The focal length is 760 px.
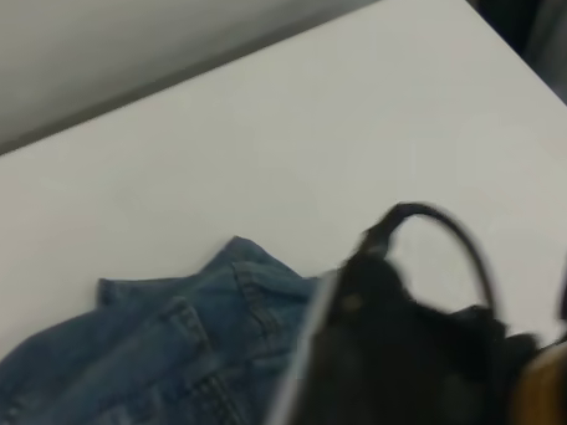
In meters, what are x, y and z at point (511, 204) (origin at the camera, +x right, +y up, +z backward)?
(0.154, 0.006, -0.521)

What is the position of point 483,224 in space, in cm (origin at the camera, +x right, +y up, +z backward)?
(13.1, -0.8, -50.4)

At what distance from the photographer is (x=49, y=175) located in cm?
43.3

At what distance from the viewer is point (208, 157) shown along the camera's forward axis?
0.475m

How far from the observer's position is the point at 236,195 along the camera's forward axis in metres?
0.464

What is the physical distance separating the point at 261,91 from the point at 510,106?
0.194 m

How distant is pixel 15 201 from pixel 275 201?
152mm

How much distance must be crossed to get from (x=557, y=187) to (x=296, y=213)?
0.650ft

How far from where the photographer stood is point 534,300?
480 millimetres

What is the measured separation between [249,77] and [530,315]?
0.786 feet

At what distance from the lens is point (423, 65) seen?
57.8 cm

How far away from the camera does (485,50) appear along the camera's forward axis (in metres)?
0.611

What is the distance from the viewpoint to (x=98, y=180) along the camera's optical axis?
0.440m

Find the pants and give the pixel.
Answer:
(134, 387)

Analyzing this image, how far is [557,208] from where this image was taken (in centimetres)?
53.0
